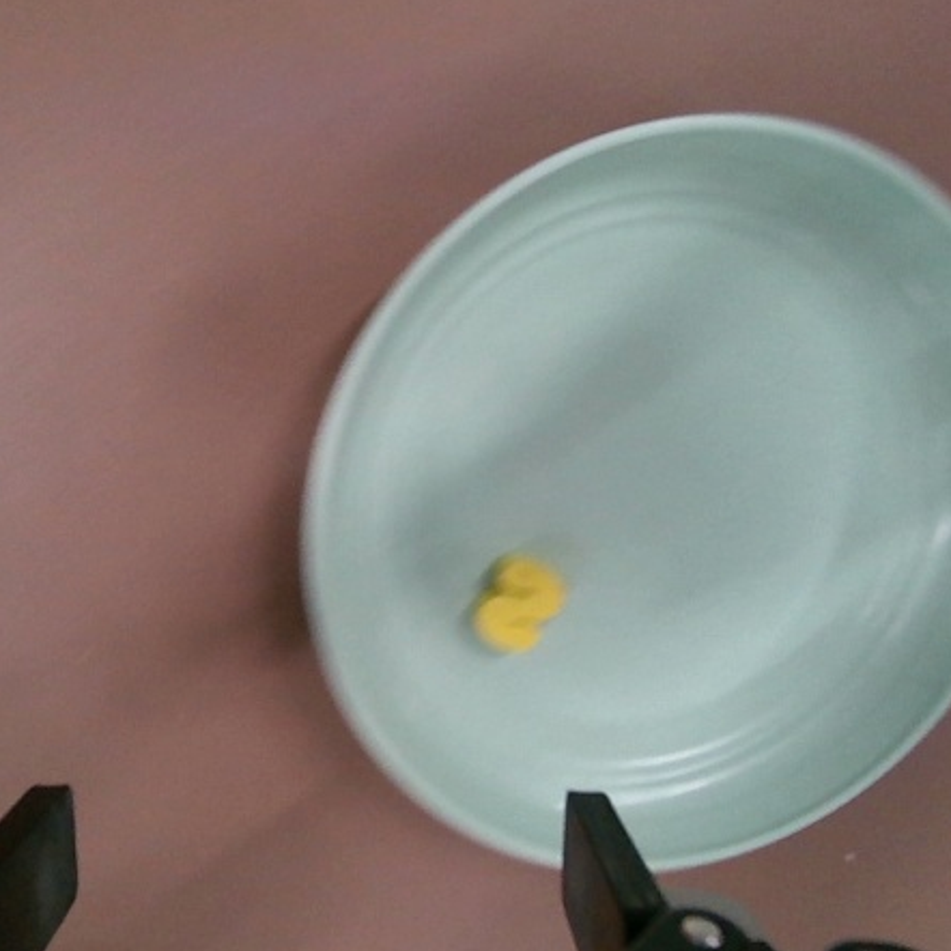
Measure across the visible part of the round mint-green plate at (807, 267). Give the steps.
Actual size ≈ 19.7 cm
Edge pixels: (441, 819), (905, 169)
Size in the image = √((905 − 441)² + (819 − 169)²) = 799 px
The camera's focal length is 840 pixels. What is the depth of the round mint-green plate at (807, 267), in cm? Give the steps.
Distance from the camera = focal length × actual size ÷ size in the image = 840 × 19.7 ÷ 799 = 20.7 cm
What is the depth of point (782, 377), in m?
0.230
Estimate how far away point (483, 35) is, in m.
0.202
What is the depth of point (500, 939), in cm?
26.7
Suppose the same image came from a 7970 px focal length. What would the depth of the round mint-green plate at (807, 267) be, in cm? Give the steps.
Distance from the camera = focal length × actual size ÷ size in the image = 7970 × 19.7 ÷ 799 = 196.5 cm
